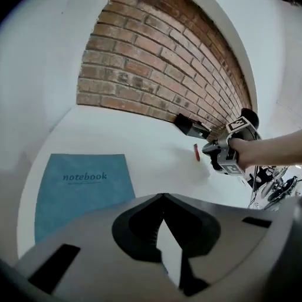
1. If you stretched a string from point (x=149, y=178) straight to the pen at pixel (x=196, y=152), how long would it be? Tell me briefly.
26.2cm
2. What is the distance between the camera and point (x=149, y=178)? Tell me briefly.
Looks like 18.4cm.
3. distance from point (x=164, y=184) to point (x=133, y=168)? Tell me briefly.
I get 7.5cm.
4. What is the distance between the camera and the pen at pixel (x=196, y=152)? Tell me briefly.
The depth is 35.1cm.
